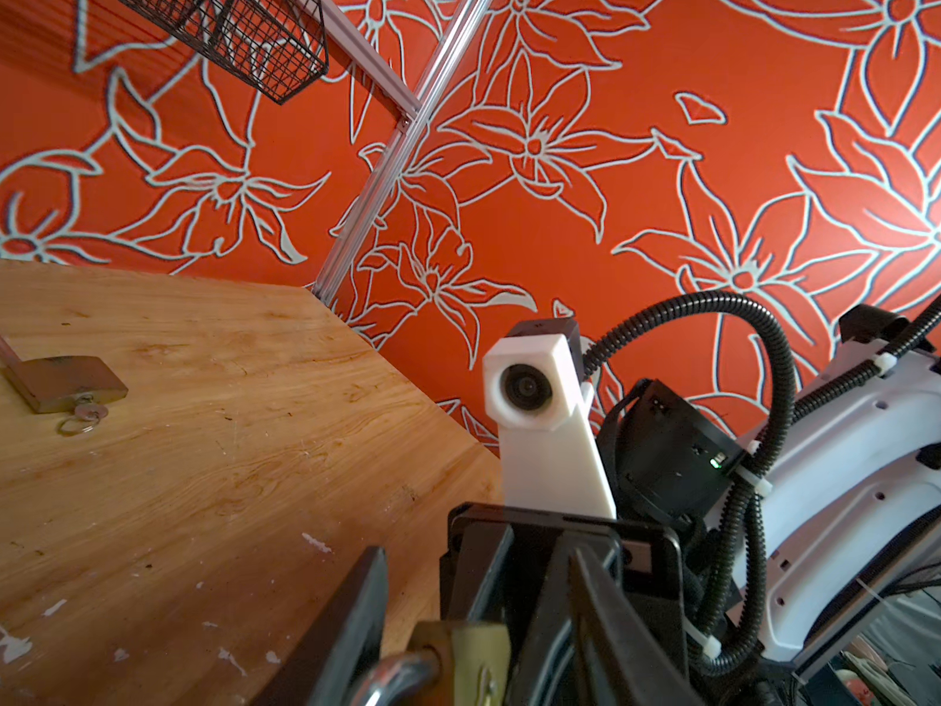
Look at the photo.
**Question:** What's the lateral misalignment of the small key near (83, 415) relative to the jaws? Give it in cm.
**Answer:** Left by 29.7 centimetres.

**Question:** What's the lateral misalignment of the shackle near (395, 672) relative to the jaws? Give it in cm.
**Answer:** Left by 1.4 centimetres.

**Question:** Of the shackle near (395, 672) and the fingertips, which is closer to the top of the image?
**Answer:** The fingertips.

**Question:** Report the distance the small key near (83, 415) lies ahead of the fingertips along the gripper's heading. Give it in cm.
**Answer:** 18.9 centimetres.

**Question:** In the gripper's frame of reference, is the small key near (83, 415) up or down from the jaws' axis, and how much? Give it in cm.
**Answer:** Down by 9.7 centimetres.

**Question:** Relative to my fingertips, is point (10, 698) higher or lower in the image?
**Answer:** Lower.

